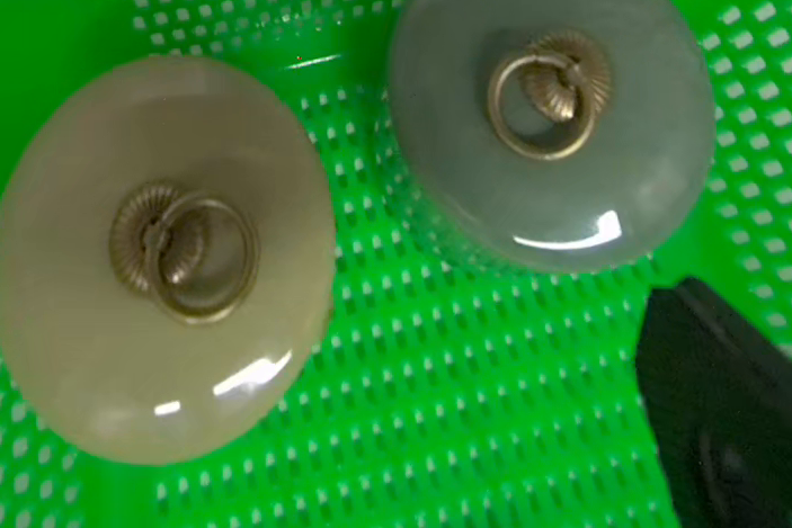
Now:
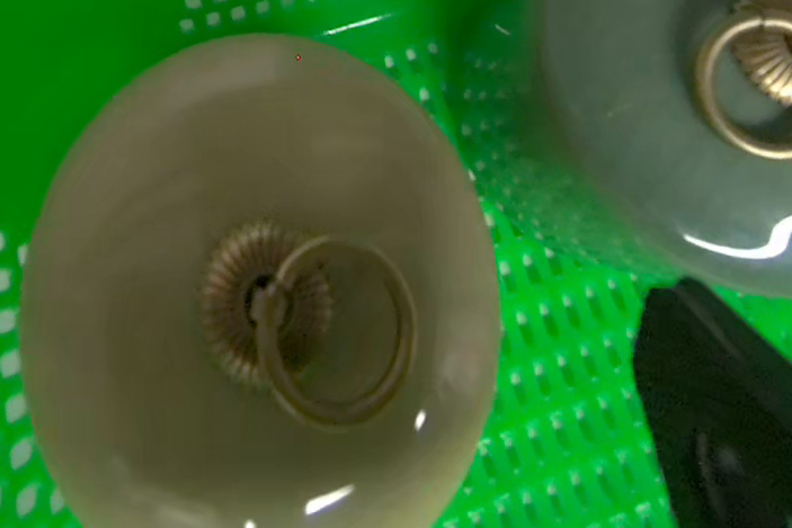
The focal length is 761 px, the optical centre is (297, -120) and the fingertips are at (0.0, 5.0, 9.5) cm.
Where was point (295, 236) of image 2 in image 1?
[179, 192]
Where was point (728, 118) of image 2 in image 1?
[508, 128]
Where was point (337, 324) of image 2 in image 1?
[206, 256]
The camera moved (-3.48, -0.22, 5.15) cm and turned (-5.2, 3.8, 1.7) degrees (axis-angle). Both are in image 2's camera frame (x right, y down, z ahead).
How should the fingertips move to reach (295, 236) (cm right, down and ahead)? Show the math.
Same point in image 1: (179, 192)
Lens distortion: small
Corrected for the turn = (179, 192) rotated by (5.2, -3.8, -1.7) degrees = (140, 121)
Parallax in x = 140 - 295 = -155 px
Pixels from centre = 140 - 297 = -157 px
Depth = (focal length * move right - pixels from centre * move ahead) / parallax = (761 * (-3.48) - (-157) * 5.15) / (-155) = (-2648.28 - (-808.55)) / (-155) = -1839.73 / (-155) = 11.9 cm
Right of the camera ≈ 0.0 cm
Down from the camera ≈ 5.2 cm
Offset = (right, down, depth) - fingertips = (0.0, 5.2, 11.9) - (0.0, 5.0, 9.5) = (0.0, 0.2, 2.4) cm
Between the fingers? no
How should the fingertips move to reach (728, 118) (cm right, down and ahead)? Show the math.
Same point in image 1: (508, 128)
Lens distortion: small
Corrected for the turn = (508, 128) rotated by (5.2, -3.8, -1.7) degrees = (456, 45)
Parallax in x = 456 - 728 = -272 px
Pixels from centre = 456 - 297 = 159 px
Depth = (focal length * move right - pixels from centre * move ahead) / parallax = (761 * (-3.48) - 159 * 5.15) / (-272) = (-2648.28 - 818.85) / (-272) = -3467.13 / (-272) = 12.7 cm
Right of the camera ≈ 7.2 cm
Down from the camera ≈ 3.8 cm
Offset = (right, down, depth) - fingertips = (7.2, 3.8, 12.7) - (0.0, 5.0, 9.5) = (7.2, -1.2, 3.2) cm
Between the fingers? no
